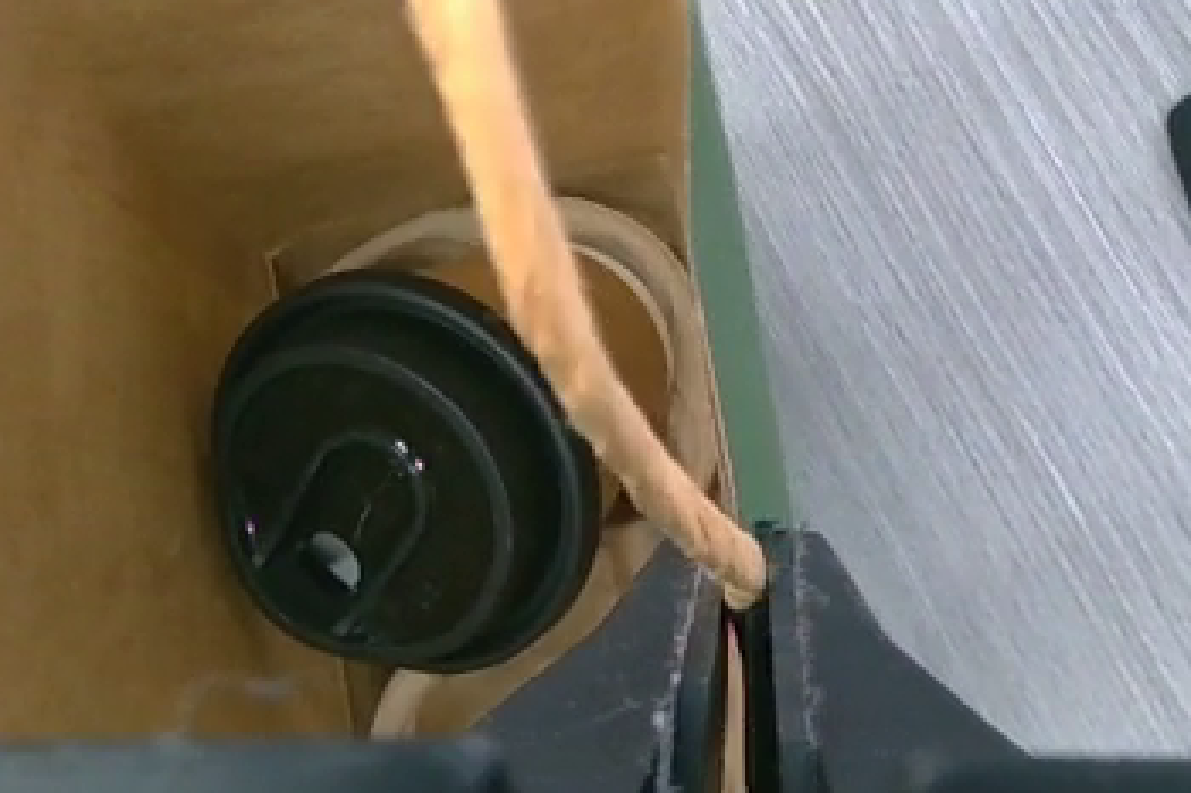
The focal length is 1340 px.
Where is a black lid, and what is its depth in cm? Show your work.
Location: (403, 471)
Edge pixels: (404, 277), (404, 665)
Apparent size = 665 − 277 = 388 px
Real size ≈ 8.0 cm
Distance from the camera = focal length × real size ÷ apparent size = 1340 × 8.0 ÷ 388 = 27.6 cm
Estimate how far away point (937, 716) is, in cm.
9.1
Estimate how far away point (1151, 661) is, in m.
0.392
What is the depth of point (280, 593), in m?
0.275
